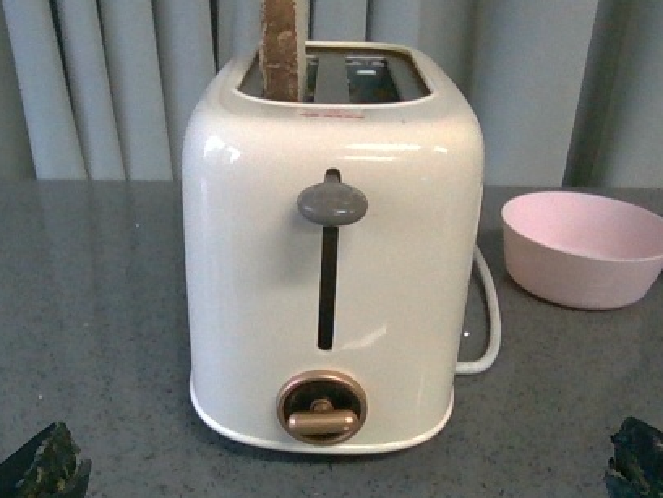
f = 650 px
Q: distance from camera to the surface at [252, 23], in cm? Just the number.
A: 58.5
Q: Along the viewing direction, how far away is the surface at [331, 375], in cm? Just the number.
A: 26.9
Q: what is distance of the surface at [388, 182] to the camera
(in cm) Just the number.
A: 24.1
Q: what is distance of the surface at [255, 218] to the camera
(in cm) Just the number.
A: 24.5
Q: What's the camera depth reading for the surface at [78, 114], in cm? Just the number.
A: 62.6
